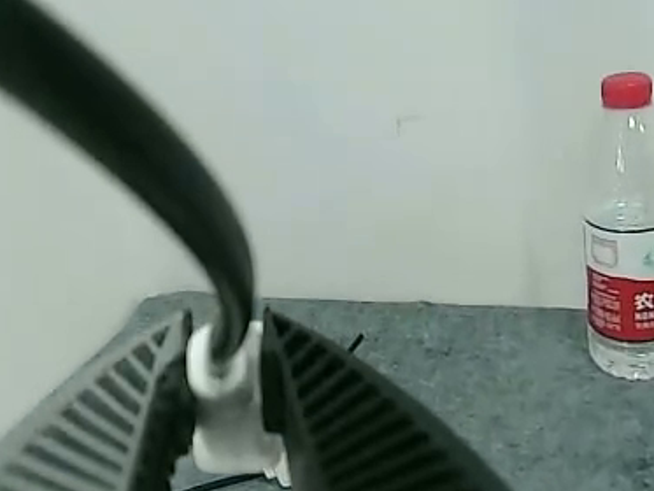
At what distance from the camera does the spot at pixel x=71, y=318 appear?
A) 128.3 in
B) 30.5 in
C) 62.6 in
B
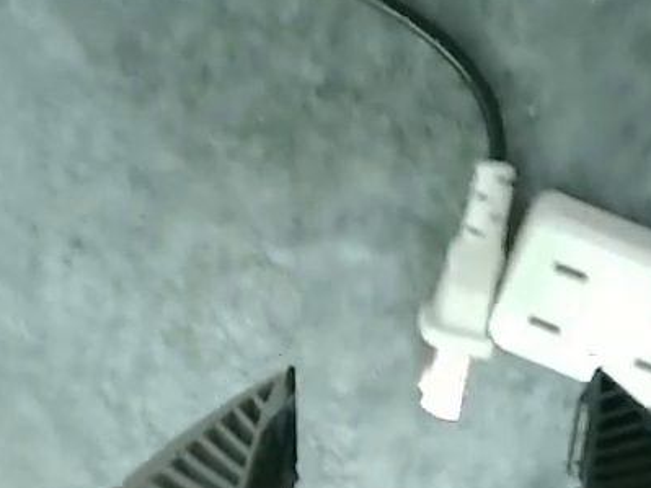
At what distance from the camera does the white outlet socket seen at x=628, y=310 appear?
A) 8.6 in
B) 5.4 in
B
